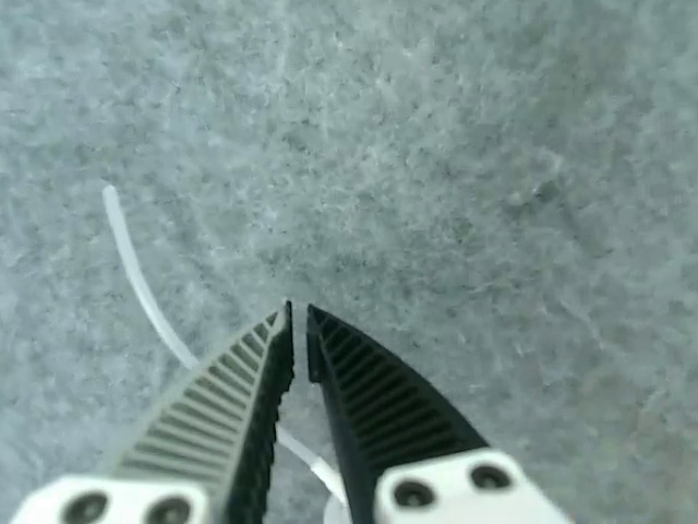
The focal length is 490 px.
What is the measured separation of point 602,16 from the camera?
140 millimetres

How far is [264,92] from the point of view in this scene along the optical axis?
0.136 m

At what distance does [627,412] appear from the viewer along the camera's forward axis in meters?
0.156

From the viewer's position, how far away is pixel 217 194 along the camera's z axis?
0.453 feet

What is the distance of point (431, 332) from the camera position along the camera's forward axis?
0.486ft

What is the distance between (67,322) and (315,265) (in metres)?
0.072

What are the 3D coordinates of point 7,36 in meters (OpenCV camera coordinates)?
(-0.090, -0.060, 0.129)

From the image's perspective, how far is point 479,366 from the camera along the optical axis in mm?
151

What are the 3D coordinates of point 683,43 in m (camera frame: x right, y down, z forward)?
(0.098, -0.065, 0.143)

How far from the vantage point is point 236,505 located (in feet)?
0.257

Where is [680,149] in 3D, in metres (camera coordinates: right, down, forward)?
(0.099, -0.034, 0.146)

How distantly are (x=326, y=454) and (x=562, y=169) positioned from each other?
0.110 m

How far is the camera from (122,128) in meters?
0.134

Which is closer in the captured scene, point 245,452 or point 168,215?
point 245,452

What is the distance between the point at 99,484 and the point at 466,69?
0.427ft

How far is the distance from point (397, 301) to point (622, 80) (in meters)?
0.091

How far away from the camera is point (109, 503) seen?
0.071m

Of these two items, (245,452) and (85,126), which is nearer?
(245,452)

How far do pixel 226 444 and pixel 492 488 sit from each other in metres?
0.045

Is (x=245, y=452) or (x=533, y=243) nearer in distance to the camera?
(x=245, y=452)

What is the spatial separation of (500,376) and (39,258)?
138mm
